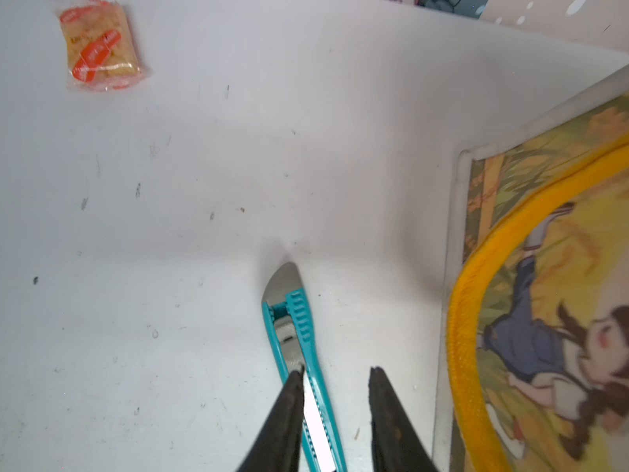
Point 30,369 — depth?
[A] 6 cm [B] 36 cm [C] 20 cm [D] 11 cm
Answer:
[C] 20 cm
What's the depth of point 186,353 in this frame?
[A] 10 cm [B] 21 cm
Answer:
[B] 21 cm
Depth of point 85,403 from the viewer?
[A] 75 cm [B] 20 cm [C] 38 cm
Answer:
[B] 20 cm
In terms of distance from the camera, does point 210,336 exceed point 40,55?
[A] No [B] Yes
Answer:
[A] No
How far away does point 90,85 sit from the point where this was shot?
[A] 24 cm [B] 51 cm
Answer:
[A] 24 cm
